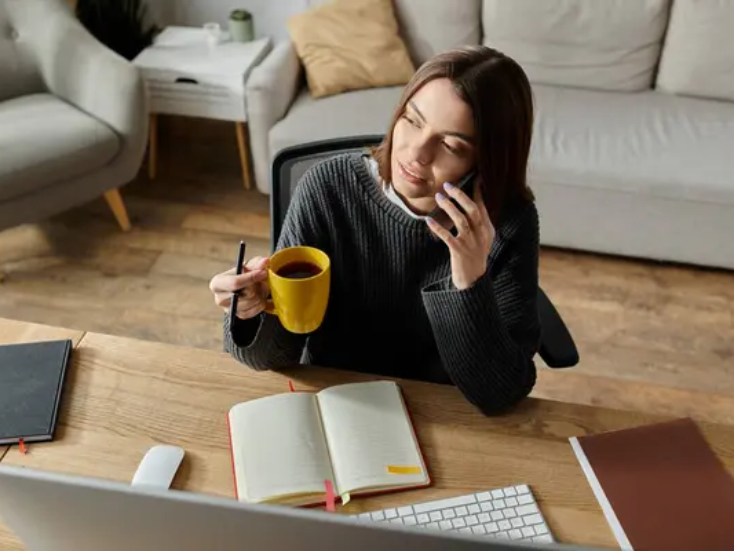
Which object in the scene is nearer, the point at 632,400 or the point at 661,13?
the point at 632,400

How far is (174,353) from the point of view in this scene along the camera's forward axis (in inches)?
49.2

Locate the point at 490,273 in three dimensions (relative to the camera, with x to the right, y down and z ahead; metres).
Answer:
(0.19, 0.00, 1.23)

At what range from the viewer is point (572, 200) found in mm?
2501

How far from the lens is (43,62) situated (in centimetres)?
268

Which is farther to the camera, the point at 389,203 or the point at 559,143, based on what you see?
the point at 559,143

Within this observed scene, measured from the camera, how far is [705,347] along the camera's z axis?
2.36 metres

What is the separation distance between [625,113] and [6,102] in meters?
2.08

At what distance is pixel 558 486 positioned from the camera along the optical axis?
42.3 inches

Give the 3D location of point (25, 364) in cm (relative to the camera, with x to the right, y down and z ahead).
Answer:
(-52, 14, 119)

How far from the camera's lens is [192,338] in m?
2.34

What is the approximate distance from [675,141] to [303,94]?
4.18ft

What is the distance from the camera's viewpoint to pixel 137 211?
2870 mm

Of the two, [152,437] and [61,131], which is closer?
[152,437]

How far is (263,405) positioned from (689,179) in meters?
1.74

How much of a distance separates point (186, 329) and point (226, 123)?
4.13 ft

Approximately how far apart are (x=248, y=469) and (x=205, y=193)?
80.8 inches

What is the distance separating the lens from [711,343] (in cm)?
238

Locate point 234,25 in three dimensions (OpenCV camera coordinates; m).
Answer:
(-0.50, -0.95, 2.99)

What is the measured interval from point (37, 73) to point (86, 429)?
1979mm

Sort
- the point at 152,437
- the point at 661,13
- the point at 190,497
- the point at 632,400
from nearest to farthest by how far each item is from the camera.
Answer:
the point at 190,497
the point at 152,437
the point at 632,400
the point at 661,13

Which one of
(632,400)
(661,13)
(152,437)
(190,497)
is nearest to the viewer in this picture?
(190,497)

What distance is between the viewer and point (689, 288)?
2.58 metres
